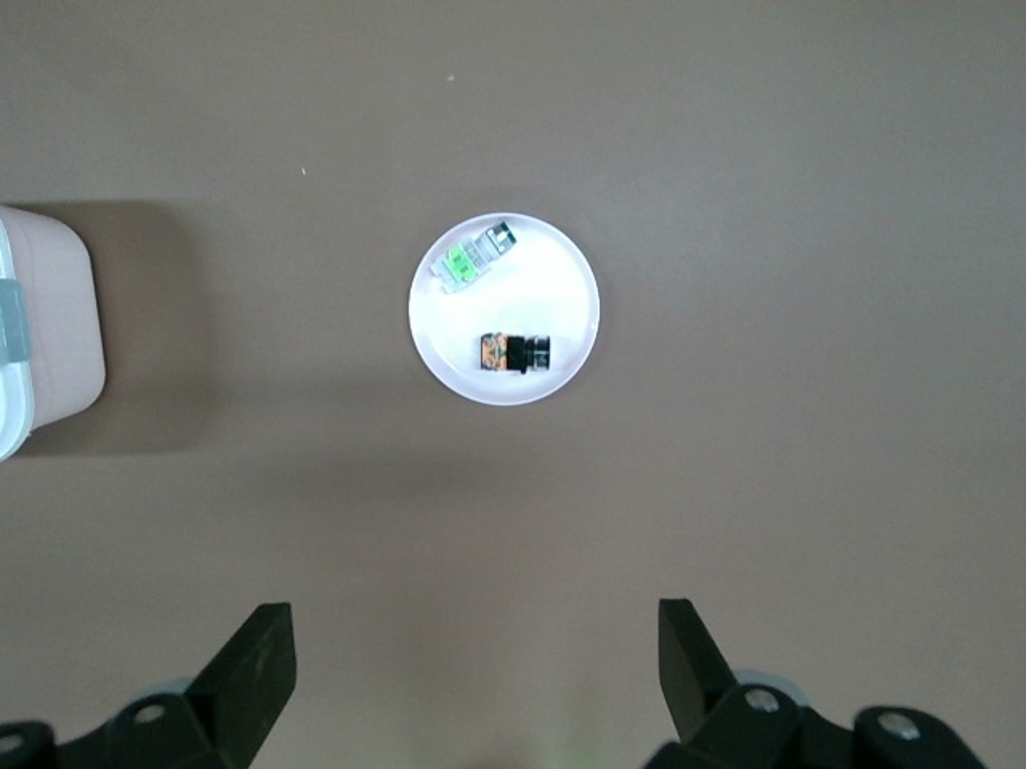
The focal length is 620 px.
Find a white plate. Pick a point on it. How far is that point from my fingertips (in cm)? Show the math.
Where the fingertips would meet: at (476, 612), depth: about 16.4 cm
White plate: at (539, 292), depth: about 61.0 cm
Forward = object depth - fingertip depth = 61.0 - 16.4 = 44.6 cm
Right of the fingertips: about 3.3 cm
Down from the fingertips: about -15.3 cm
Distance = sqrt(forward^2 + right^2 + down^2) = sqrt(44.6^2 + 3.3^2 + (-15.3)^2) = 47.3 cm
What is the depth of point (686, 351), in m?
0.619
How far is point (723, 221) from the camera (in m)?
0.598
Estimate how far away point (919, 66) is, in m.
0.571
